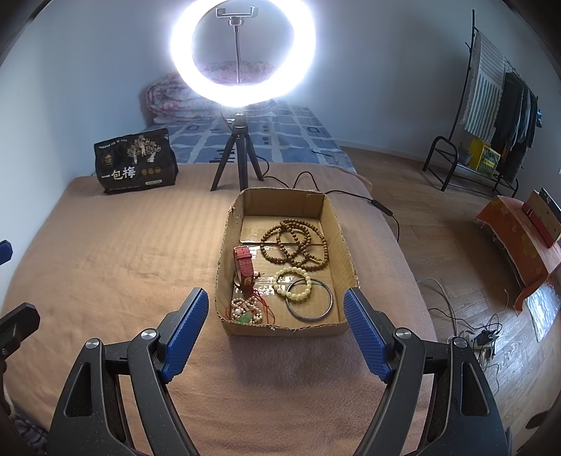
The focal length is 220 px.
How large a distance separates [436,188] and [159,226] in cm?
176.8

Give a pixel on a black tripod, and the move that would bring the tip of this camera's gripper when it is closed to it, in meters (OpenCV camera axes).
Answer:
[242,156], offset (-0.069, -0.188, 0.280)

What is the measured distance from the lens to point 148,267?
32.4 centimetres

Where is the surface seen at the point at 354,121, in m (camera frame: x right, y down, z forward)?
(0.632, -0.896, 1.497)

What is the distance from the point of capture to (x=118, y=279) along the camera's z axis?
29.8 centimetres

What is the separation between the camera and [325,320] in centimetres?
27.5

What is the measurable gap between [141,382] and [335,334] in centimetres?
25.7

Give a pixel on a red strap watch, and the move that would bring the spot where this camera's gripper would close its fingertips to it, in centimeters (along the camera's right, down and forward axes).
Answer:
[243, 265], offset (-4.4, 0.6, 14.7)

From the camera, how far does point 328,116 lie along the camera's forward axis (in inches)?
58.20

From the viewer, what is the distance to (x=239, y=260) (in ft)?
0.912

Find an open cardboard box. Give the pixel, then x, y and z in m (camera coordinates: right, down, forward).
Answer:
(342, 247), at (0.099, 0.021, 0.311)

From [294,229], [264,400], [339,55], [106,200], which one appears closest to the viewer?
[264,400]

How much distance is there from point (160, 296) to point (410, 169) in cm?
185.1

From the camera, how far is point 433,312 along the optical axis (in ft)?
1.997

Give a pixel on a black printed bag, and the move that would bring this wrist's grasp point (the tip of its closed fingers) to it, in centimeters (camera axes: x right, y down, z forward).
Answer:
(135, 161), offset (-36.1, -21.8, 31.4)

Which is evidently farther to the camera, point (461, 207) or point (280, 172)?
point (461, 207)

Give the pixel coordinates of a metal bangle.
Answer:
(310,303)

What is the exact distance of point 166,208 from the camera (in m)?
0.439

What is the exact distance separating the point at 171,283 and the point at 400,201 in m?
1.242

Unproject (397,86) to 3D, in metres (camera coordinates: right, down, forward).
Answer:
(0.973, -1.178, 1.233)

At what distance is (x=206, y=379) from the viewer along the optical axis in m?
0.212

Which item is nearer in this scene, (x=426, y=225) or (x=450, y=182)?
(x=426, y=225)

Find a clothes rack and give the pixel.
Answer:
[491,133]
